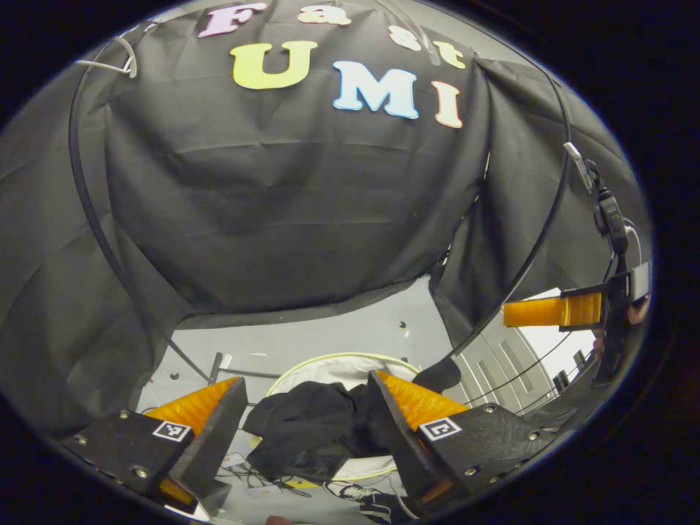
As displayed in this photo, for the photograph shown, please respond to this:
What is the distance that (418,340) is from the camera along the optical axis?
3.656ft

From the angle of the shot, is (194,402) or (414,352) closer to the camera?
(194,402)

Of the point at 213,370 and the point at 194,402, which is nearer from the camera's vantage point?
the point at 194,402

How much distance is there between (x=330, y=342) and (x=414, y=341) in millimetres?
432

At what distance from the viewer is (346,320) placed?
117.7cm

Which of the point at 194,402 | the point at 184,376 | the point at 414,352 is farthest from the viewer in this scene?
the point at 414,352

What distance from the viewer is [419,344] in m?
1.094

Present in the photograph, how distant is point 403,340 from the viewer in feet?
3.638

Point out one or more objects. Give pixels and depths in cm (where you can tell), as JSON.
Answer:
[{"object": "laundry hamper", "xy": [340, 360], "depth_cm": 56.6}, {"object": "black clothes", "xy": [305, 434]}, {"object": "grey floor", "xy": [305, 342], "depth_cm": 102.3}, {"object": "white hanger", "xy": [118, 62]}, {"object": "cloth wall", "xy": [291, 203]}]

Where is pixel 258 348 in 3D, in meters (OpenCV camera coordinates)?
(-0.407, 0.454, 0.948)

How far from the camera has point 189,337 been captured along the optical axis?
2.973ft

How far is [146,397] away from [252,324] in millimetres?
726

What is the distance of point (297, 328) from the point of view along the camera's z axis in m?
1.084

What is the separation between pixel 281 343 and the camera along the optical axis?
0.996 meters

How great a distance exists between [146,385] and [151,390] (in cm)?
4.1

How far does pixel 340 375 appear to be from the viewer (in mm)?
570

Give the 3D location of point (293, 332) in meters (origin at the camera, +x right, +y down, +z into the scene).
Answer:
(-0.264, 0.386, 1.060)

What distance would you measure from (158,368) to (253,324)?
57.7 cm
